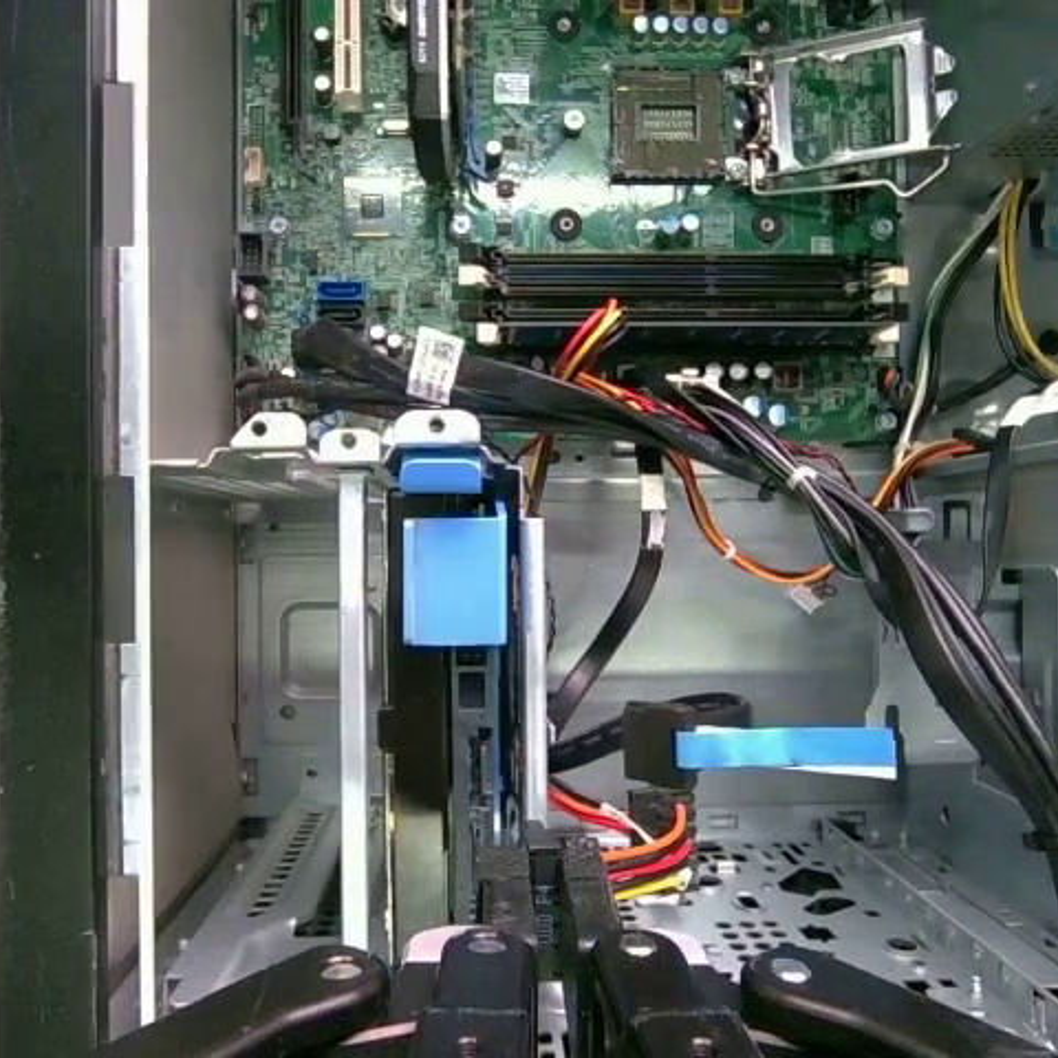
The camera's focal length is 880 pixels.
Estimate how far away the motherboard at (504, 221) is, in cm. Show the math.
Physical size ≈ 24.2 cm
Opposite edges: (239, 221), (895, 221)
Apparent size = 895 − 239 = 656 px
Distance from the camera = focal length × physical size / apparent size = 880 × 24.2 / 656 = 32.5 cm
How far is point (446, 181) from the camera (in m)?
0.302
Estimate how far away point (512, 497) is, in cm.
19.3
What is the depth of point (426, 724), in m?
0.183
